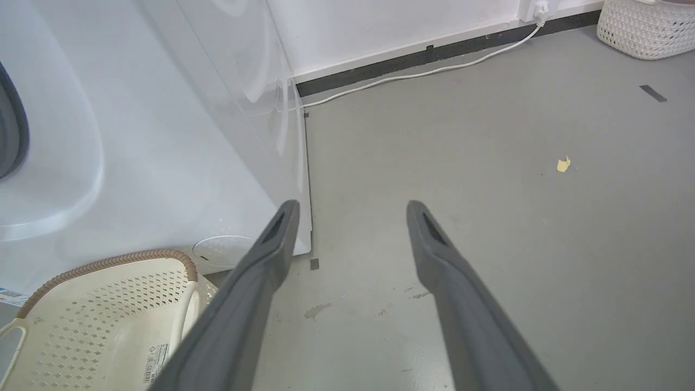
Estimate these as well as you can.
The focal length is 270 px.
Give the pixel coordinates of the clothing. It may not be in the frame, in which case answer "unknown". unknown
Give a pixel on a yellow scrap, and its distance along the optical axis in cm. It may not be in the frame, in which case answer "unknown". <564, 164>, 50.2 cm
